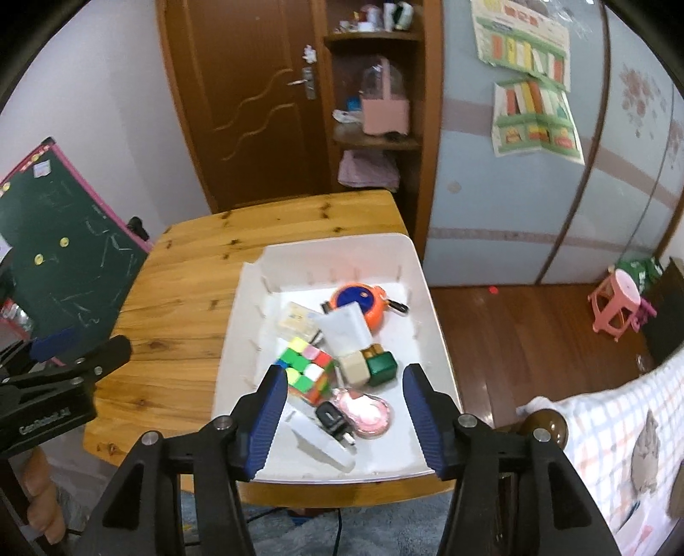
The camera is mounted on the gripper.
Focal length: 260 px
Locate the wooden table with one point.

x=172, y=308

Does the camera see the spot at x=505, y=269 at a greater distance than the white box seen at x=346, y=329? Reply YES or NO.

YES

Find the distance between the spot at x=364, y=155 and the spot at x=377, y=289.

around 1.071 m

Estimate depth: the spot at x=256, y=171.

around 1.390 m

